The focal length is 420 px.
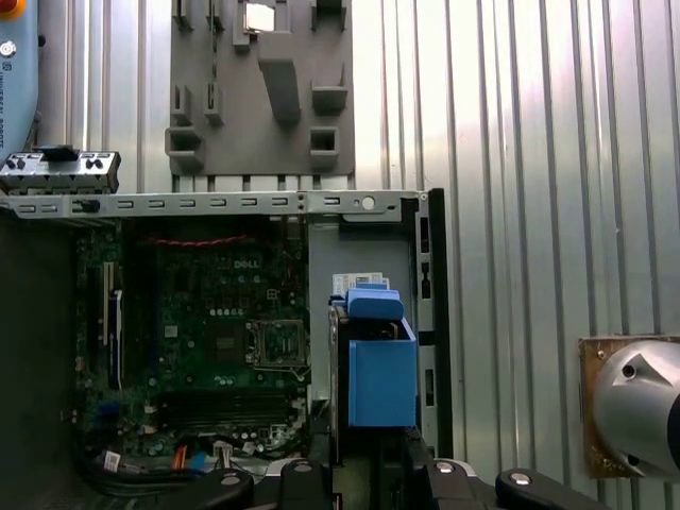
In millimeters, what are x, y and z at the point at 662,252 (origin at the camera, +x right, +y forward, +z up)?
(381, 491, 9)

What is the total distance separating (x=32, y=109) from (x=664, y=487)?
808 millimetres

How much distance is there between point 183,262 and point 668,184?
1.871 feet

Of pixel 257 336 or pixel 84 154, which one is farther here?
pixel 257 336

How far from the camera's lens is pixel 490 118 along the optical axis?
491 mm

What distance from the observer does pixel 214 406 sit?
438 mm

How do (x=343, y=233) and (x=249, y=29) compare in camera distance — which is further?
(x=249, y=29)

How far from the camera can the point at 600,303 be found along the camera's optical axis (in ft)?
1.586

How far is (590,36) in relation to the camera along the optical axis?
19.87 inches

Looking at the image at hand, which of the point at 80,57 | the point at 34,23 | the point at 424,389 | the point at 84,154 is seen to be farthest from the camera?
the point at 80,57

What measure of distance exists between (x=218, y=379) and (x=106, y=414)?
0.389 feet

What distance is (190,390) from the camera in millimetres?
441

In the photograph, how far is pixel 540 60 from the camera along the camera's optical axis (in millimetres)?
500

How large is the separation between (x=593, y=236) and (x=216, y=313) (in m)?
0.438

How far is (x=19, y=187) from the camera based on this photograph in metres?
0.337

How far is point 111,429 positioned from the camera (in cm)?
43.0

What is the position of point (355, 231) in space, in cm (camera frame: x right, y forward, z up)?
(1.1, 31.8, 2.2)

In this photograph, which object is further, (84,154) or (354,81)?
(354,81)

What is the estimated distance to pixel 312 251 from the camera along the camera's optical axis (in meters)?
0.316

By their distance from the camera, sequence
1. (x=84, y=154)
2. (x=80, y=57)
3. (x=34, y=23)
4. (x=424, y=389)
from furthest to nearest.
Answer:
(x=80, y=57) > (x=34, y=23) > (x=84, y=154) > (x=424, y=389)

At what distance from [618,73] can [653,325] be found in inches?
11.97

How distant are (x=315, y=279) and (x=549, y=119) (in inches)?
14.55

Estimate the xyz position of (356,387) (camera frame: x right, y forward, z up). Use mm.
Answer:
(5, 124, -38)
